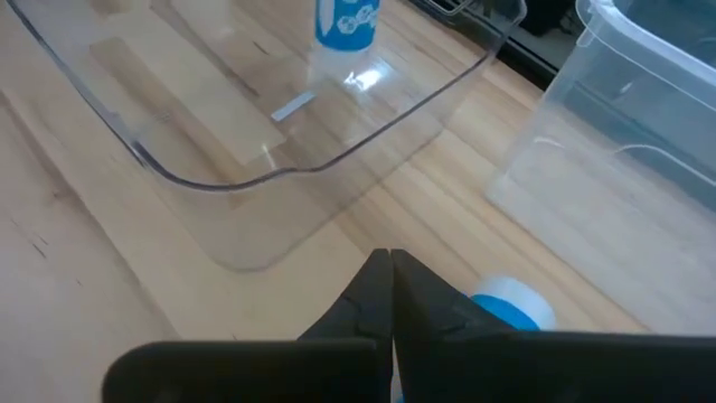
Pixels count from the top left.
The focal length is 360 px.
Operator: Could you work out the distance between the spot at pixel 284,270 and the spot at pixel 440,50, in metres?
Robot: 0.279 m
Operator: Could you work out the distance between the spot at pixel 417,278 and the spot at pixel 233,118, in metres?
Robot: 0.242 m
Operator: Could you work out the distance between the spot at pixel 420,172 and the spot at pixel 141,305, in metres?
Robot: 0.206 m
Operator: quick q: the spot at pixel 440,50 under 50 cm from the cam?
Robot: Yes
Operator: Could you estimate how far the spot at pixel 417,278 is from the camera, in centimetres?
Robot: 8.4 cm
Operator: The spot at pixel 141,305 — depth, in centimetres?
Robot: 20.1 cm
